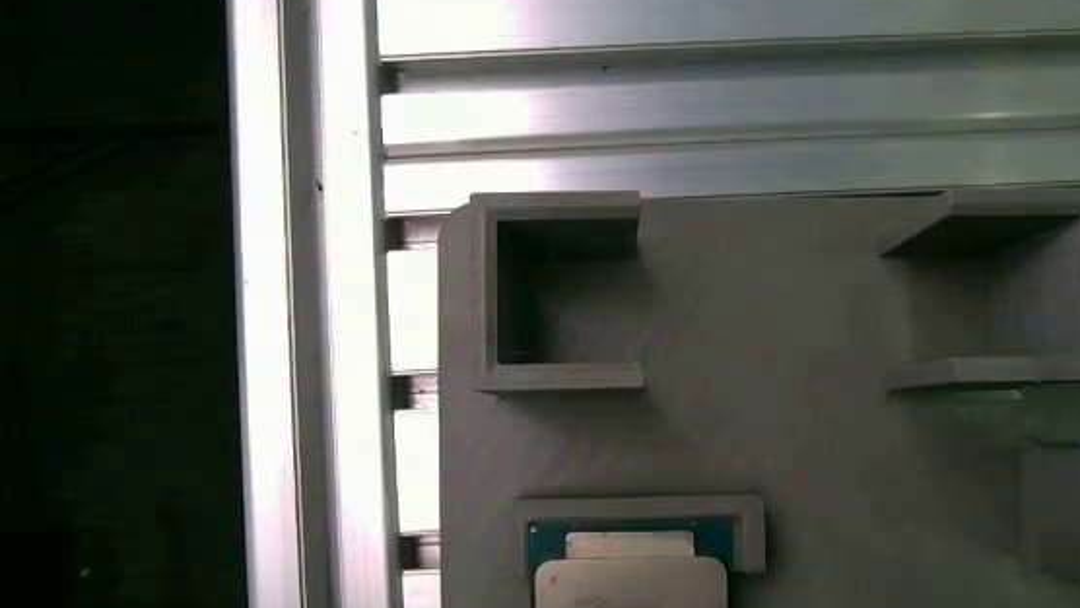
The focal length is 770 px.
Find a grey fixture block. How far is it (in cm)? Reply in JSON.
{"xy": [1007, 269], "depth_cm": 17.8}
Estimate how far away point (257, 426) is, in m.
0.190
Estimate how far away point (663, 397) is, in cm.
18.7
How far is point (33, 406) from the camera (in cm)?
101.3
